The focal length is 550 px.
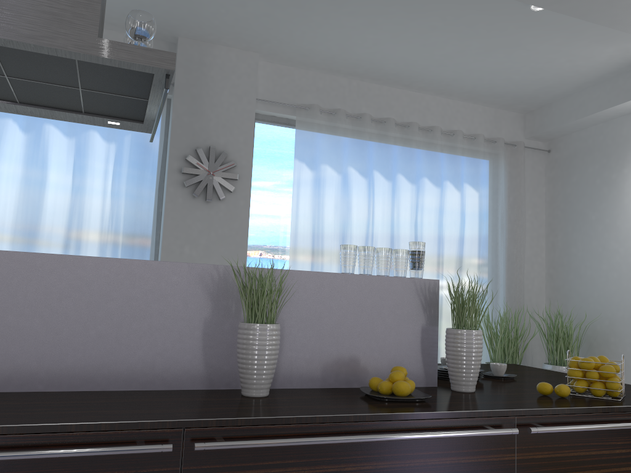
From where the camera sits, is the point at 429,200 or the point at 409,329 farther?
the point at 429,200

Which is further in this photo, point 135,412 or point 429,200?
point 429,200

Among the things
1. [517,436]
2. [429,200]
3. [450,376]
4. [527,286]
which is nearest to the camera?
[517,436]

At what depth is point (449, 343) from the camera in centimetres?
220

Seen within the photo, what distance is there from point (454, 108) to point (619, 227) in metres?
2.12

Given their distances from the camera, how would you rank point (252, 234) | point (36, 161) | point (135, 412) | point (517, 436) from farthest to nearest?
point (252, 234) → point (36, 161) → point (517, 436) → point (135, 412)

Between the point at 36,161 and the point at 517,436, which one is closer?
the point at 517,436

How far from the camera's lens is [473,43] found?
481 cm

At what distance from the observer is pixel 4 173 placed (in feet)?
14.5

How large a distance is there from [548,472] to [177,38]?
14.9 ft

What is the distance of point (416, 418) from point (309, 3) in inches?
139

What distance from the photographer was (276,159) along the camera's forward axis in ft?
17.9

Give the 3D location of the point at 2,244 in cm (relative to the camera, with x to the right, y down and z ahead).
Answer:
(-250, 6, 436)

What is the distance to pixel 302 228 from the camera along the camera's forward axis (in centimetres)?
528

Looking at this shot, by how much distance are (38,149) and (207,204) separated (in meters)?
1.45

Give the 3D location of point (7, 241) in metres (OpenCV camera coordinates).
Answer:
(-2.45, 0.04, 4.34)

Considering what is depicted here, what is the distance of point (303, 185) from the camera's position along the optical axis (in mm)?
5335

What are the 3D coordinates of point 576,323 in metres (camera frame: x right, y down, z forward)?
(2.82, 0.93, 5.90)

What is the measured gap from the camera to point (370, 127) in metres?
5.62

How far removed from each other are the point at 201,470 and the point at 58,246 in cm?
356

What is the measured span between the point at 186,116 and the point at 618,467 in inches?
164

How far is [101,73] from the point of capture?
85.3 inches

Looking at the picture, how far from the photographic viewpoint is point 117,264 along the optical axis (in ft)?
6.17
